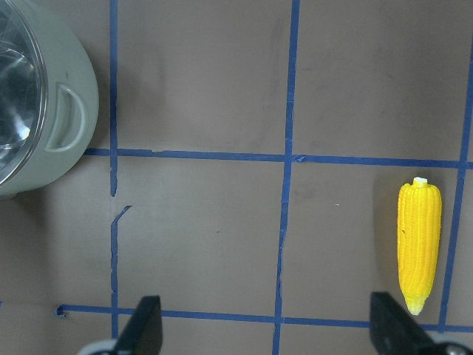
> After a left-right flip of the image, is the lid to the left or right of the corn?
right
> To pan the camera from the lid toward the corn, which way should it turn, right or left?
right
> If detections are sorted by top-left-origin y in ascending order, which comes first, the corn or the lid?
the lid
